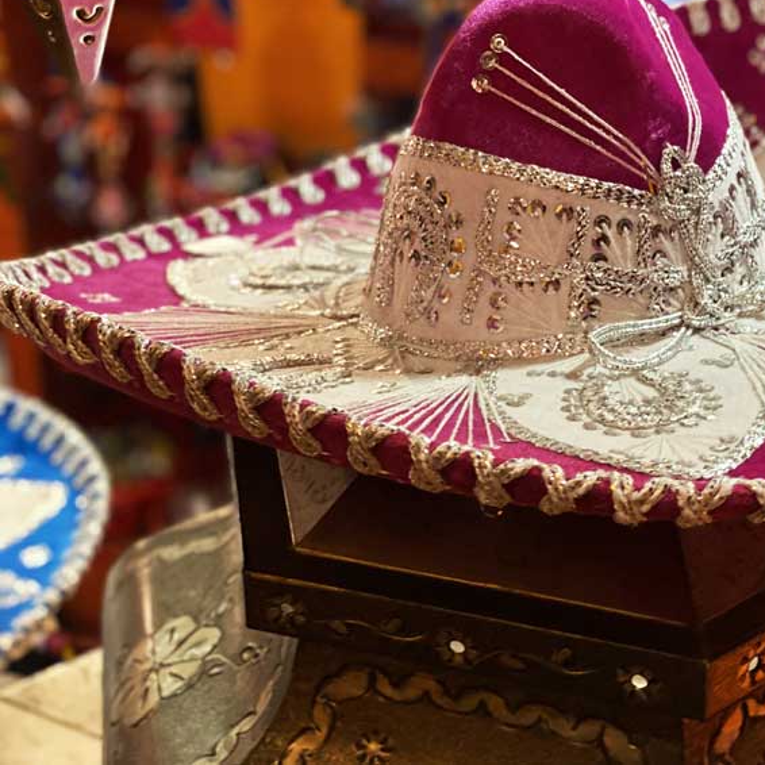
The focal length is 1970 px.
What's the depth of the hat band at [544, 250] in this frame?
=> 39.5 inches
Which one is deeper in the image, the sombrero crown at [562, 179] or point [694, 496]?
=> the sombrero crown at [562, 179]
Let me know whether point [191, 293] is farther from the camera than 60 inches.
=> no
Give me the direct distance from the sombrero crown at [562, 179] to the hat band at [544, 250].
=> 1.5 inches
